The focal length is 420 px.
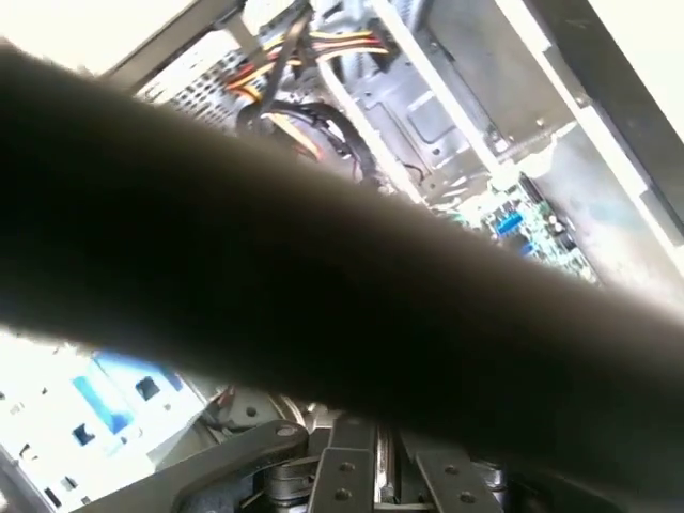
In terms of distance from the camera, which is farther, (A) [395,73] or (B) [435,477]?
(A) [395,73]

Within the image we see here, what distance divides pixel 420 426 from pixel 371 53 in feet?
0.618

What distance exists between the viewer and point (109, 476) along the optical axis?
221 mm

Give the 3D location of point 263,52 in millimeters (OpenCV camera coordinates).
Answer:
(-36, -95, 190)

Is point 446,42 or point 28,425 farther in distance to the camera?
point 446,42

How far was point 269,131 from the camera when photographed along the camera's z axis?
12.48 inches

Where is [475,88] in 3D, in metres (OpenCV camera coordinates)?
(0.102, -0.134, 0.324)

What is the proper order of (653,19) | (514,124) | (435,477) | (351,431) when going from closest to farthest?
(435,477) → (351,431) → (514,124) → (653,19)

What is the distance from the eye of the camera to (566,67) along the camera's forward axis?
0.591ft

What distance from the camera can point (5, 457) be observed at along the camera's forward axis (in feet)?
0.729

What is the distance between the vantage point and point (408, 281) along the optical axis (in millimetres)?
122

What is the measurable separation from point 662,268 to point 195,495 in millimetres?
279

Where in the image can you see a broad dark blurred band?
(321,277)

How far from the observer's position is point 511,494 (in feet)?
0.389

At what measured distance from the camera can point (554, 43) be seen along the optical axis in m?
0.179

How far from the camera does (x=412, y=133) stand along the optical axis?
34.9cm

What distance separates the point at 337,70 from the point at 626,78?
0.580ft

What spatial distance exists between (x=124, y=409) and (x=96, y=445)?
23 millimetres
